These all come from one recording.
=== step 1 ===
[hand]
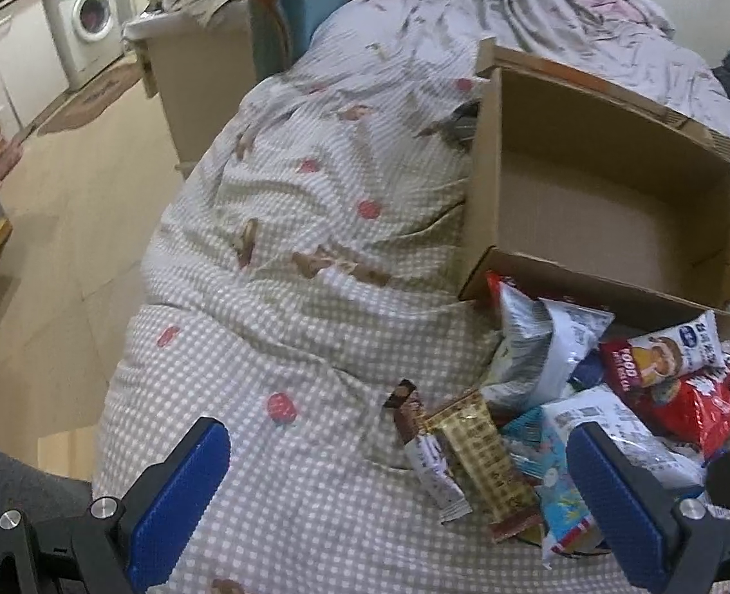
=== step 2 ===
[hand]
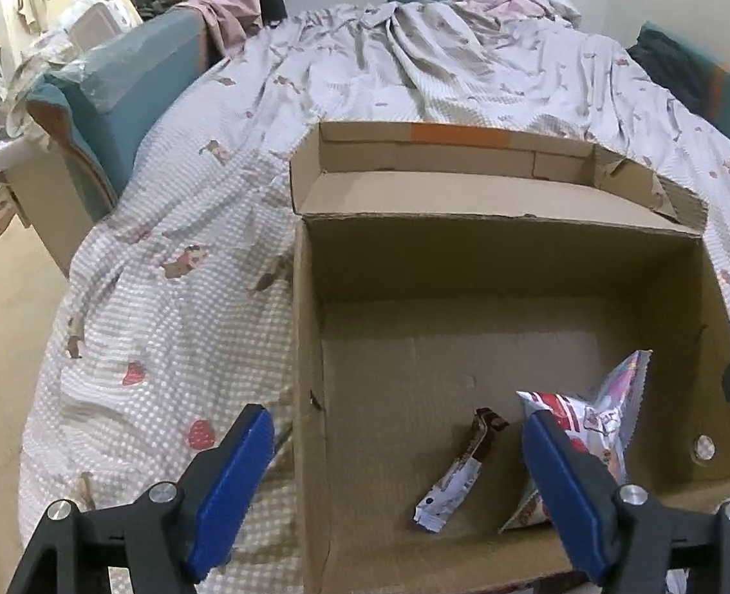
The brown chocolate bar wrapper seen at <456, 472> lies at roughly 22 cm from the camera.
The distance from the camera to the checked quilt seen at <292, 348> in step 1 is 27 cm.
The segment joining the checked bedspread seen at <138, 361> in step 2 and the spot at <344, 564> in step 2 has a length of 23 cm.
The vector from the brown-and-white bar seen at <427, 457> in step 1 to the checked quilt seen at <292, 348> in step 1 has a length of 12 cm.
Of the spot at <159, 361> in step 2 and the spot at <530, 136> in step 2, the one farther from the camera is the spot at <530, 136> in step 2.
